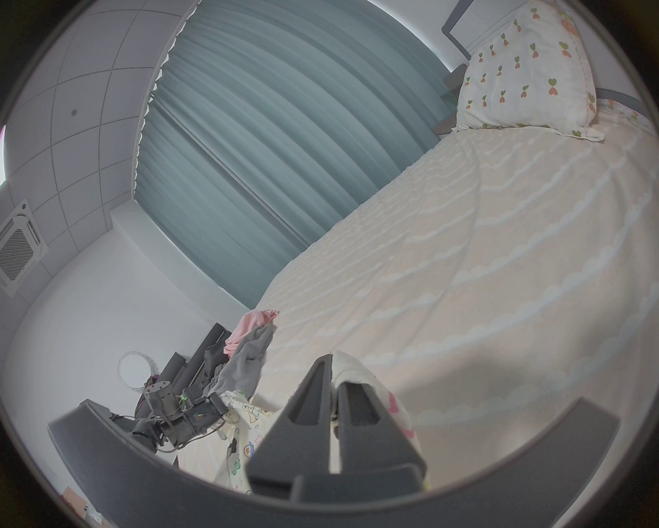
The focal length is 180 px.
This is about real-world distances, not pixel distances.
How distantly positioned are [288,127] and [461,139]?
3.577 ft

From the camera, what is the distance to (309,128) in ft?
3.387

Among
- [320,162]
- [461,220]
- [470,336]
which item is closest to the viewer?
[470,336]

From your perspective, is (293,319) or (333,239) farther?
(333,239)

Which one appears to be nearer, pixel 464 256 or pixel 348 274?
pixel 464 256

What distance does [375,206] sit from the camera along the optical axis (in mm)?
733

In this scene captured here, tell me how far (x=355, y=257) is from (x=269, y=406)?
429mm

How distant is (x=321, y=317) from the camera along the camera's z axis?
42.2cm

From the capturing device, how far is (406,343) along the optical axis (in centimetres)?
19.8

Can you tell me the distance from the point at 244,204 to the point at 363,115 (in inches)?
48.01

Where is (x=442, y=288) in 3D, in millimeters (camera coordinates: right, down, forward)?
(150, 32, 210)

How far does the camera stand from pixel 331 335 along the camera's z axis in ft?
1.067

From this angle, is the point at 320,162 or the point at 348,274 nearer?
the point at 348,274

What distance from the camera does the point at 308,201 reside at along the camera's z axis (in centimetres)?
136.8

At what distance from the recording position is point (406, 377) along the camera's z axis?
16.5cm

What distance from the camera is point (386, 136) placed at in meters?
0.971

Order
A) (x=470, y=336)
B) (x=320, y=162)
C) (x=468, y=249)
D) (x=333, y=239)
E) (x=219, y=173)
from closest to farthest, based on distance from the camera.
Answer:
(x=470, y=336) < (x=468, y=249) < (x=333, y=239) < (x=320, y=162) < (x=219, y=173)

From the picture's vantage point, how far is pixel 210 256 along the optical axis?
2.058m

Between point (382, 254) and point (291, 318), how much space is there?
35.8 centimetres

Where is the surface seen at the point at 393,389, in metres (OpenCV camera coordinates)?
(0.071, 0.138, 0.165)

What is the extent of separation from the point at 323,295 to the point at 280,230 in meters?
1.223

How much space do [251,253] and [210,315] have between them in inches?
45.67

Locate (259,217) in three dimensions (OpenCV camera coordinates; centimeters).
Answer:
(-64.1, -43.4, 153.9)
